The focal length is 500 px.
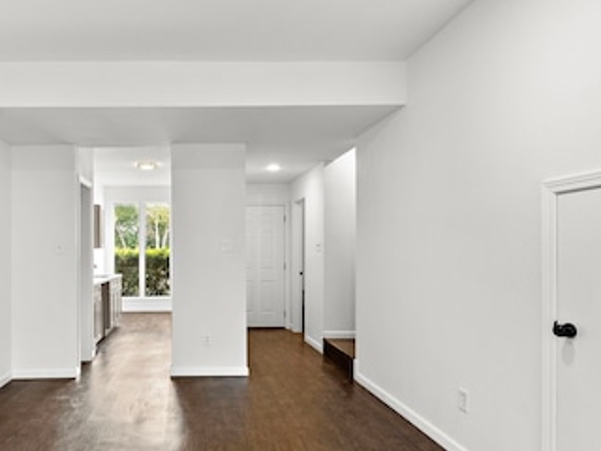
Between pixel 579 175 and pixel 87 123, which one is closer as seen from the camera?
pixel 579 175

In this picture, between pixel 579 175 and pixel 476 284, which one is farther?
pixel 476 284

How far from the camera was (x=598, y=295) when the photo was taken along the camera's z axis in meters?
2.36

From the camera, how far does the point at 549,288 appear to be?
8.55 feet

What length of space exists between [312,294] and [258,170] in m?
1.86

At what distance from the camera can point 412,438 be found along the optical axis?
3550 millimetres

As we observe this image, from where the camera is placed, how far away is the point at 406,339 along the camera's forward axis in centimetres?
398

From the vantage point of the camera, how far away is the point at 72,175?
15.0ft

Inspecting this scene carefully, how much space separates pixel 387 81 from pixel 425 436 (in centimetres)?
255

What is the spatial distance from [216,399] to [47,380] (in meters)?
1.74

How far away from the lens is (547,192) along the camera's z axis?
8.66ft

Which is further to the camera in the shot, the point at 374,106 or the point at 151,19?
the point at 374,106

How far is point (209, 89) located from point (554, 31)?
2108 millimetres

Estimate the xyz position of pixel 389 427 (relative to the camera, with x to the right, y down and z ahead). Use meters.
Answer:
(0.60, 1.46, 3.75)

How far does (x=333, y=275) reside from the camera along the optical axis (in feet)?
22.2

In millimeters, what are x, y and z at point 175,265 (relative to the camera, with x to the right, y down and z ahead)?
(-1298, 415, 4961)

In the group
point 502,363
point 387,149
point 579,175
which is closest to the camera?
point 579,175

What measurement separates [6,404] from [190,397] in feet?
5.08

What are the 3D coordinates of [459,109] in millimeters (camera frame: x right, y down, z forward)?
(906, -688, 3354)

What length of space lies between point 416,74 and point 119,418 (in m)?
3.35

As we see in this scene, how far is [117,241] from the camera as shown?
9.66 m

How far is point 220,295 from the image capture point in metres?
5.00

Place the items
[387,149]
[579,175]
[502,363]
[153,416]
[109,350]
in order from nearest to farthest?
[579,175] < [502,363] < [153,416] < [387,149] < [109,350]
